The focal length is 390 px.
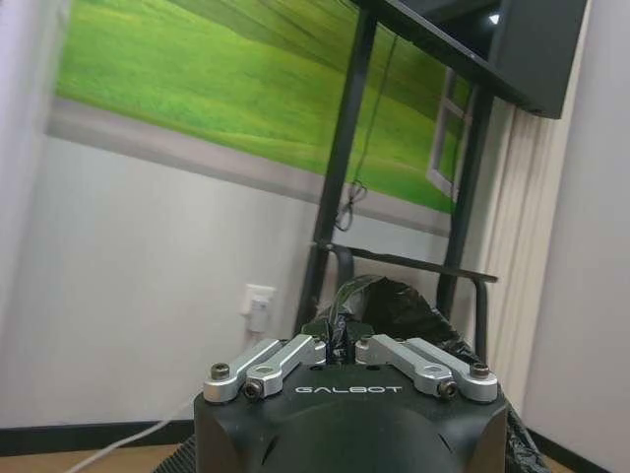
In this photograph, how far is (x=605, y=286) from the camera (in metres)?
1.32

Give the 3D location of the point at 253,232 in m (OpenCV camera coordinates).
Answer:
(-0.172, -0.027, 1.055)

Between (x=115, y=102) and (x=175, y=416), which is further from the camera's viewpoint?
(x=175, y=416)

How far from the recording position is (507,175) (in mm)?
1330

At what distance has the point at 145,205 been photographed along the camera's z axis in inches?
36.13

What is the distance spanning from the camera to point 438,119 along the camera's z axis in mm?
1342

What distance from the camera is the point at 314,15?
3.544 ft

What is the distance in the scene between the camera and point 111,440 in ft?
3.01

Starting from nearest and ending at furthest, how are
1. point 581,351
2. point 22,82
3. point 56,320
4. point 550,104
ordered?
point 22,82 → point 56,320 → point 550,104 → point 581,351

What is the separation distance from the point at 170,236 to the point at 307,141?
1.500ft

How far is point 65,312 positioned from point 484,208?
1.26 m

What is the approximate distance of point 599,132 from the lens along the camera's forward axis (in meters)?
1.42

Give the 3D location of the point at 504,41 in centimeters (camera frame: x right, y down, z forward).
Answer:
(54.0, -57.6, 110.6)

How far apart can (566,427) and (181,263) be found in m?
1.41

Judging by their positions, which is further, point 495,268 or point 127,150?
point 495,268

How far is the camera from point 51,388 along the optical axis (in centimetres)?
86.1

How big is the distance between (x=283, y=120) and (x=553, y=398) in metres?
1.36

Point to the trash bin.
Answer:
(399, 303)
